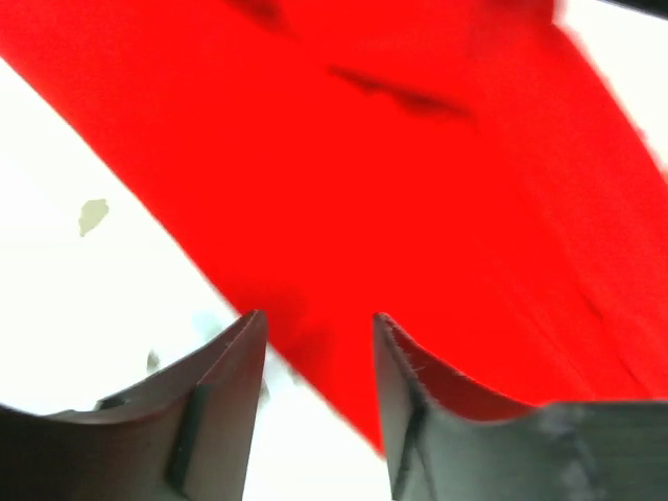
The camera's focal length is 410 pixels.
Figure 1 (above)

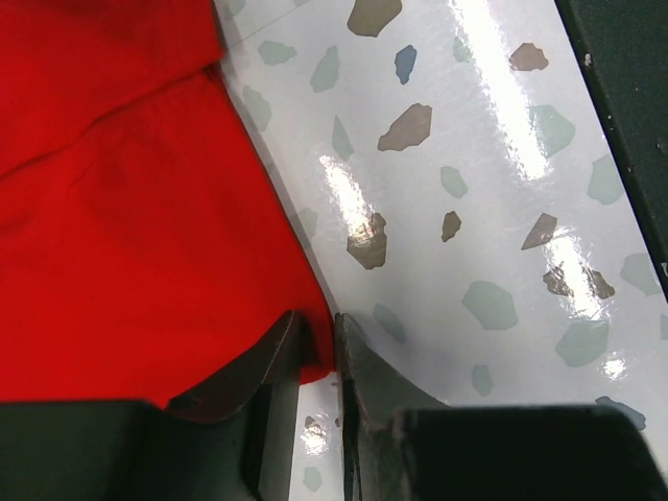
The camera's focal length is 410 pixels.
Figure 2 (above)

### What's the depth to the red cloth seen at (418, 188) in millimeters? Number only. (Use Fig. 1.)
197

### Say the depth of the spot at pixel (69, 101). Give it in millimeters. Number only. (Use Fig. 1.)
161

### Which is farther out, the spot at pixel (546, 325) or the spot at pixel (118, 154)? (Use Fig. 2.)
spot at pixel (118, 154)

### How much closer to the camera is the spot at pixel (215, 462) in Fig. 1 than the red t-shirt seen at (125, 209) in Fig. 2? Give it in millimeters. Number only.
71

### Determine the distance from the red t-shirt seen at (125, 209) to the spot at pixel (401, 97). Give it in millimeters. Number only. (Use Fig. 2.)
111

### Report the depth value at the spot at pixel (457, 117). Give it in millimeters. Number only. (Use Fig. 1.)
200

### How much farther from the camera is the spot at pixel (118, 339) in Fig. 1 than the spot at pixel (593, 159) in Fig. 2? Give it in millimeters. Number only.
44

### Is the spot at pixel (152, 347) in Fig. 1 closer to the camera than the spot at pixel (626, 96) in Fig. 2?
no

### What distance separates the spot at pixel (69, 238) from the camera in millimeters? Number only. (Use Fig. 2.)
163

